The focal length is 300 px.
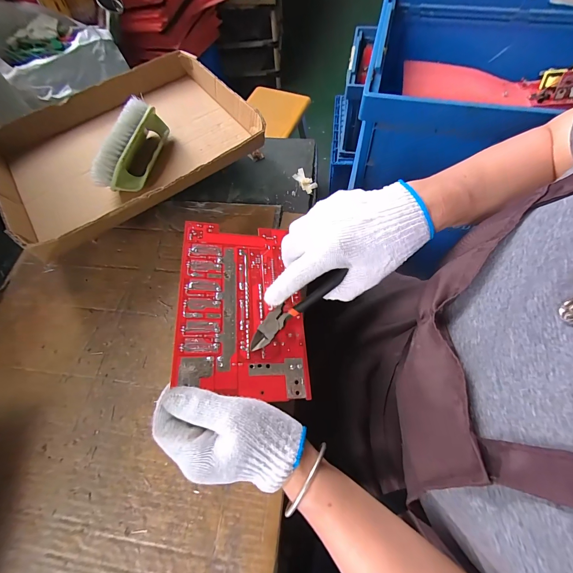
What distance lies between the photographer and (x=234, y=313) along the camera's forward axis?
30.7cm

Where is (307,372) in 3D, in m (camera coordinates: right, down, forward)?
(0.021, 0.086, 0.298)

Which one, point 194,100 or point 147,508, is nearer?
point 147,508

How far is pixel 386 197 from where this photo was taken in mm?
261

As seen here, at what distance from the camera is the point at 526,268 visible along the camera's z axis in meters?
0.187

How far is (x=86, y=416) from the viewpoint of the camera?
12.60 inches

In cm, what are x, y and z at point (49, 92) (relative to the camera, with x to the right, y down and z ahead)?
(-59.5, -48.8, 75.1)

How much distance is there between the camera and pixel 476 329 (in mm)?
196

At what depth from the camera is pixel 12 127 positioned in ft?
1.311

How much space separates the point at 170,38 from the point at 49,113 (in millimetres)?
1127

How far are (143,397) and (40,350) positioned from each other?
0.488 feet

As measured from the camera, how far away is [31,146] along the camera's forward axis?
16.36 inches

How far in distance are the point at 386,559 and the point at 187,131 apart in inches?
19.77

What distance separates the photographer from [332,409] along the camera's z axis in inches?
16.74

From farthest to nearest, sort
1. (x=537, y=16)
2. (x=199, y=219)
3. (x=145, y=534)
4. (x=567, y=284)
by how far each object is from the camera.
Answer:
(x=537, y=16) → (x=199, y=219) → (x=145, y=534) → (x=567, y=284)

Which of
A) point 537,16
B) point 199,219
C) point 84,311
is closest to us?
point 84,311

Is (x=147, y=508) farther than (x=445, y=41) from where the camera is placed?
No

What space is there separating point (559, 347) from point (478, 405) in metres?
0.050

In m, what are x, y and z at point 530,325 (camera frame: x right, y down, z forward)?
(0.132, 0.021, 0.162)

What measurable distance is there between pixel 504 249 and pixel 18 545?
0.482m

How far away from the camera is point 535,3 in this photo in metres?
0.558

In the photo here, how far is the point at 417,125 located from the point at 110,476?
0.627 metres

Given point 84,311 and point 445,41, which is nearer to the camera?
point 84,311
